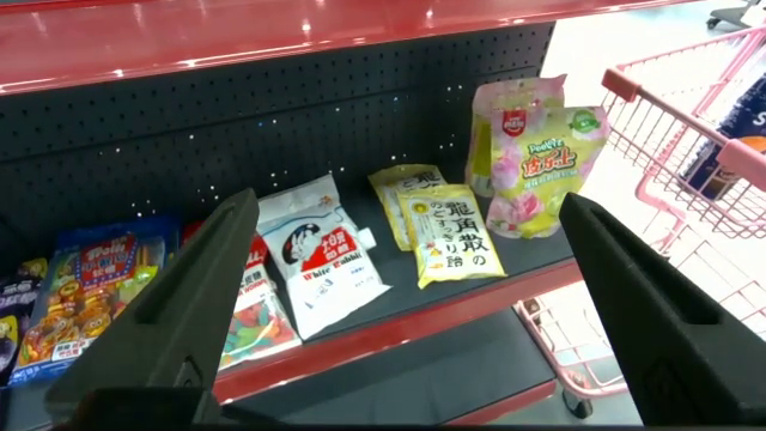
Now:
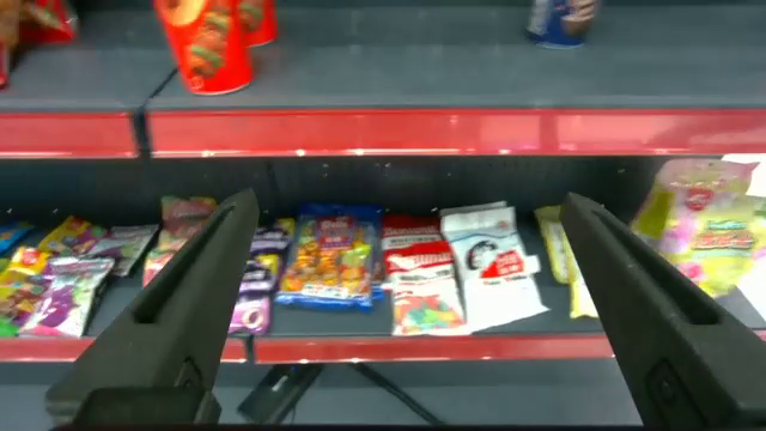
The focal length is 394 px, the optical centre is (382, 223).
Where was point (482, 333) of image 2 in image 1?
[317, 338]
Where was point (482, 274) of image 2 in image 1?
[305, 266]
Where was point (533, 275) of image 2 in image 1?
[367, 252]
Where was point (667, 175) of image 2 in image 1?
[482, 104]
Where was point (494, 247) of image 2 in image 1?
[317, 229]
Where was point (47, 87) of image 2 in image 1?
out of view
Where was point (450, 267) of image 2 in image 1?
[262, 267]
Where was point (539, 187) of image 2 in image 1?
[363, 149]
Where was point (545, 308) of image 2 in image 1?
[386, 286]
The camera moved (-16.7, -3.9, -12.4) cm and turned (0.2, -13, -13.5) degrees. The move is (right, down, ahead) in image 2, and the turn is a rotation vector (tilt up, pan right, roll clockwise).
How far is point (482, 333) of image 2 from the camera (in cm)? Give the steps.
Same point in image 1: (317, 338)
Lens distortion: small
Corrected for the turn = (317, 338) rotated by (-0.2, 13, 13.5) degrees = (381, 330)
Shift in x = 381 - 482 = -101 px
Pixels from centre = 381 - 382 = -1 px
Depth = (focal length * move right - pixels from centre * move ahead) / shift = (394 * (-16.7) - (-1) * (-12.4)) / (-101) = (-6579.8 - 12.4) / (-101) = -6592.2 / (-101) = 65.3 cm
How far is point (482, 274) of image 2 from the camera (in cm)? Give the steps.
Same point in image 1: (305, 266)
Lens distortion: small
Corrected for the turn = (305, 266) rotated by (-0.2, 13, 13.5) degrees = (387, 258)
Shift in x = 387 - 482 = -95 px
Pixels from centre = 387 - 382 = 5 px
Depth = (focal length * move right - pixels from centre * move ahead) / shift = (394 * (-16.7) - 5 * (-12.4)) / (-95) = (-6579.8 - (-62)) / (-95) = -6517.8 / (-95) = 68.6 cm
